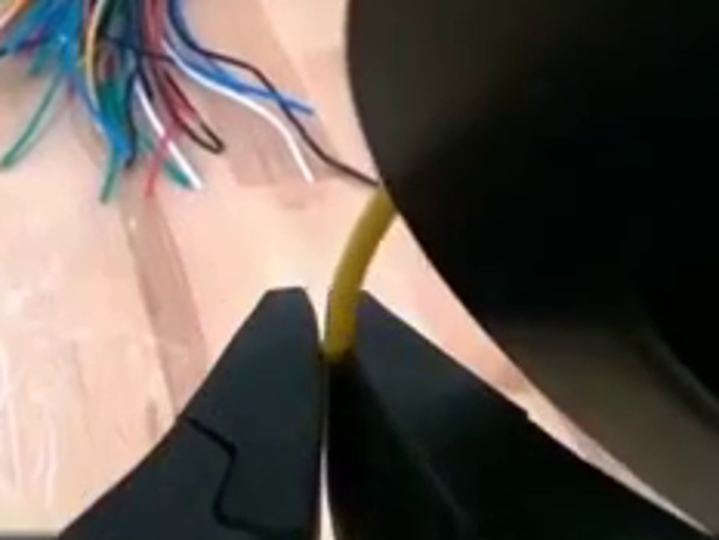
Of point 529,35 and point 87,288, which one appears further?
point 87,288

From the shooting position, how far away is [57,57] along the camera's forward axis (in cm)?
36.9

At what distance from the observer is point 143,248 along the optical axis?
0.315 meters

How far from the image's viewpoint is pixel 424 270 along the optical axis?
1.100 feet

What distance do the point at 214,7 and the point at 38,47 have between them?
0.082 metres

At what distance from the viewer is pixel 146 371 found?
28.3 centimetres

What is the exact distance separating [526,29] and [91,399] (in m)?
0.224

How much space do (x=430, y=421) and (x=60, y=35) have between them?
0.333m

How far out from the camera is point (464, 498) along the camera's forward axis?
0.067 m

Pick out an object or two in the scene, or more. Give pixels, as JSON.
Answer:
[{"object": "cord", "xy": [347, 266]}]

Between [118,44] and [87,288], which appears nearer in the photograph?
[87,288]

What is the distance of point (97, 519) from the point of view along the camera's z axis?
0.061m

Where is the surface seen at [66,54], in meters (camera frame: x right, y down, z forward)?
(-0.112, -0.082, 0.367)

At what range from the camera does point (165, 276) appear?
0.309 meters

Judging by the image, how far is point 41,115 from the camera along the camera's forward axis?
0.344 metres

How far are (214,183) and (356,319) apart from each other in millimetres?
253

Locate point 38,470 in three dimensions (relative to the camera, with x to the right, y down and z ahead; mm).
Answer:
(-82, 51, 254)
